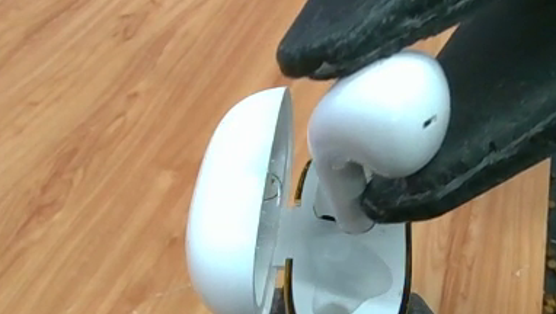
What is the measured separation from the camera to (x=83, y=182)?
502 millimetres

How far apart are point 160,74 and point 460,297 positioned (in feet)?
1.15

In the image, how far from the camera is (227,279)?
0.10 meters

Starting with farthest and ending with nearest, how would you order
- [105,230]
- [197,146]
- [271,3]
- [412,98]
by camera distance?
1. [271,3]
2. [197,146]
3. [105,230]
4. [412,98]

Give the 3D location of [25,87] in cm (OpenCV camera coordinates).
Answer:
(-22.1, -5.9, 59.6)

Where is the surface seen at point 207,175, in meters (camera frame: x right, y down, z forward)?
(-0.011, 0.003, 0.108)

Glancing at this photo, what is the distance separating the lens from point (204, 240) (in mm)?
100

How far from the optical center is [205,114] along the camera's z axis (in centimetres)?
56.7

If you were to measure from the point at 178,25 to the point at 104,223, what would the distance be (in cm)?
27.9

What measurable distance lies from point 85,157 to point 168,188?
0.08m

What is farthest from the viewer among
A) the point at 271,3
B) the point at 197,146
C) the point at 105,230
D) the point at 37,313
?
the point at 271,3

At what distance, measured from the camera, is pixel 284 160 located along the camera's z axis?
0.12 meters

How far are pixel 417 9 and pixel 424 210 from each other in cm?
2.5

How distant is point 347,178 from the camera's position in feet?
0.27

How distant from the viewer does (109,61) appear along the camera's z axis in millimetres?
628

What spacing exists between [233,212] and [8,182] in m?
0.45

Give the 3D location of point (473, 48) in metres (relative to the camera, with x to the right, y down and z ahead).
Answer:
(0.031, -0.017, 0.097)

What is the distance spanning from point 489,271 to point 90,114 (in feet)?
1.17

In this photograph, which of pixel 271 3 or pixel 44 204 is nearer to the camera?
pixel 44 204

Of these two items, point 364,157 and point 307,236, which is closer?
point 364,157

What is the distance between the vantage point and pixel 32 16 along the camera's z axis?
0.69 metres

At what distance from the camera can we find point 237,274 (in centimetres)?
9.8

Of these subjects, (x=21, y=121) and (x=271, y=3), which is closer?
(x=21, y=121)
